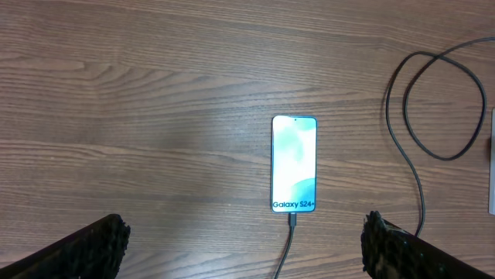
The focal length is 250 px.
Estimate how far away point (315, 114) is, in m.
0.428
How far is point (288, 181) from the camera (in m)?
0.414
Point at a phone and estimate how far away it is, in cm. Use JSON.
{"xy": [292, 128], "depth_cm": 41.5}
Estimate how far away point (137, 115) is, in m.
0.387
